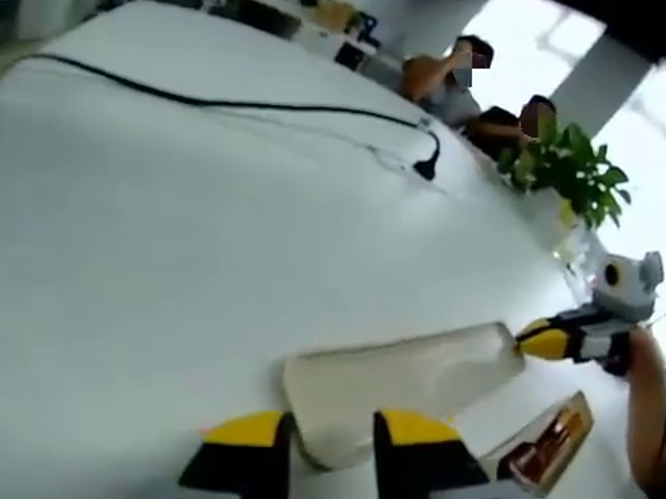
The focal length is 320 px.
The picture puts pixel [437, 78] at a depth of 121.6 centimetres.
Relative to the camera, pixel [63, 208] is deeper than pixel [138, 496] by 5.2 centimetres.
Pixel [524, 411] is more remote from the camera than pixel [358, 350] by 4.6 centimetres.
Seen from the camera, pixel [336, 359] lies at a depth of 15.3 centimetres.
